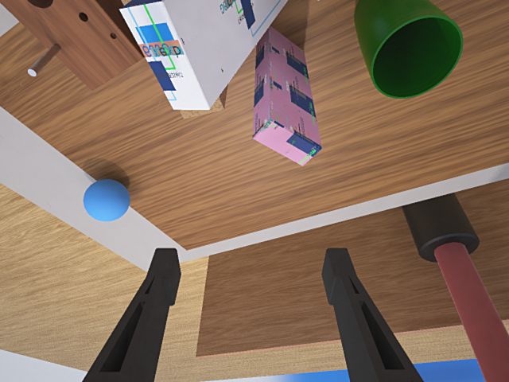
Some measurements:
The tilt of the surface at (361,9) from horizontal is 85°.
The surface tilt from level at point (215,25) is 69°.
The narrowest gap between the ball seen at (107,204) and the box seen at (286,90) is 252 mm.
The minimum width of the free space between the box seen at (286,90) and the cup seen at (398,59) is 42 mm.
